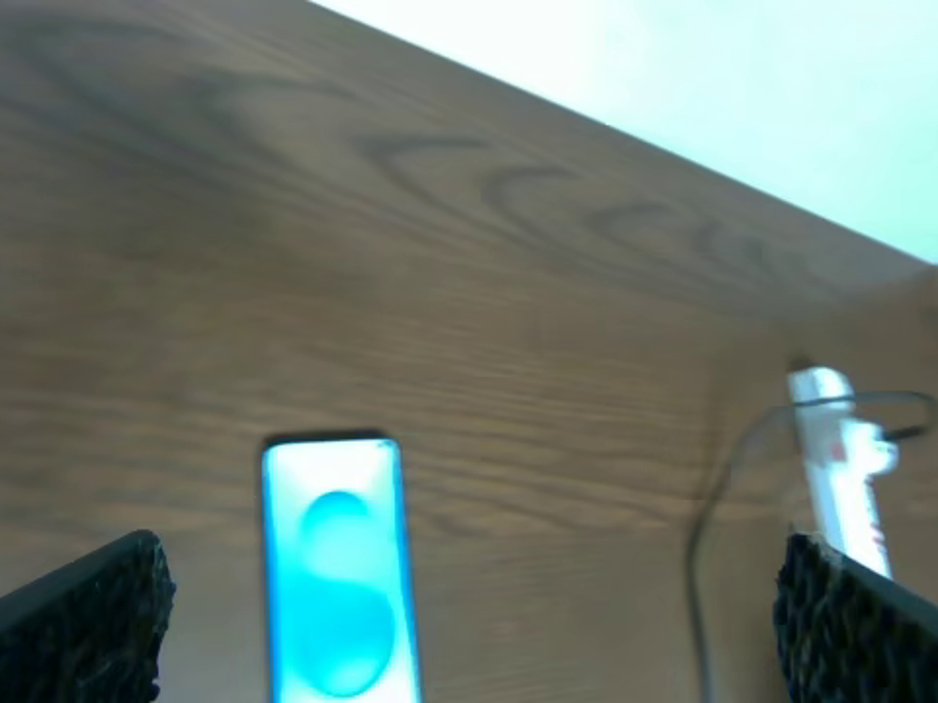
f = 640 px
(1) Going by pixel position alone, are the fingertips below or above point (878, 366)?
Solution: Below
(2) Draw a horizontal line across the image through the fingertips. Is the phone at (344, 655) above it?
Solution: No
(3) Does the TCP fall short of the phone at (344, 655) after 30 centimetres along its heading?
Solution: No
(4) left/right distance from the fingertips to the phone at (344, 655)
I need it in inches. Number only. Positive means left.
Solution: 2.8
